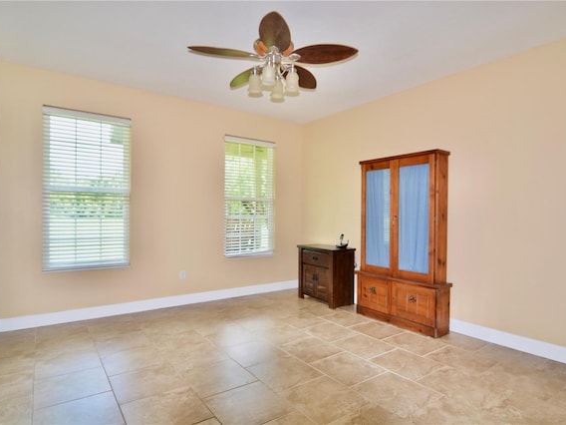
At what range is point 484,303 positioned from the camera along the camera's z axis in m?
3.41

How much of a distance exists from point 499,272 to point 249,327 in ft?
8.59

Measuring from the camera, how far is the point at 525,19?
263cm

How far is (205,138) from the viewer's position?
4915 millimetres

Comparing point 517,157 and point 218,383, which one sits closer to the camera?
point 218,383

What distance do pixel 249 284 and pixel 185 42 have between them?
348 centimetres

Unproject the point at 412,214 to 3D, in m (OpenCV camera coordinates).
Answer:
(1.43, 0.03, 3.73)

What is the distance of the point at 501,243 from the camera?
10.8ft

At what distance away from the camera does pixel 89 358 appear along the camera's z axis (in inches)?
114

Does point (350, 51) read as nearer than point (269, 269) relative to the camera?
Yes

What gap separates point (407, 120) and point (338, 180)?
1389mm

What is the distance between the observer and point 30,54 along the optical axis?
134 inches

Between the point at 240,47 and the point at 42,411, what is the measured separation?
3.16m

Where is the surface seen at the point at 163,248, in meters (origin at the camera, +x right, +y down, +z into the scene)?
(-1.58, 0.48, 4.56)

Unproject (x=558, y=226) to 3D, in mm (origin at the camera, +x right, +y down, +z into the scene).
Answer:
(2414, 127, 2933)

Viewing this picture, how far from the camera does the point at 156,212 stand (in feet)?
14.8

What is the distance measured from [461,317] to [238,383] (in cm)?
248

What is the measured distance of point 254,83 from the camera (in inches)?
103

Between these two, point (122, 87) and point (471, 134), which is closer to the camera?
point (471, 134)

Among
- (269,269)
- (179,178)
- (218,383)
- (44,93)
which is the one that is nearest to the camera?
(218,383)

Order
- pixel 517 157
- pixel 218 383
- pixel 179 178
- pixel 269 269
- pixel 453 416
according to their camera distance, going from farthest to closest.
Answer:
pixel 269 269 → pixel 179 178 → pixel 517 157 → pixel 218 383 → pixel 453 416

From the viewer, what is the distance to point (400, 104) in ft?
14.0

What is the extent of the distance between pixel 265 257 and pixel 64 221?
2.79 metres
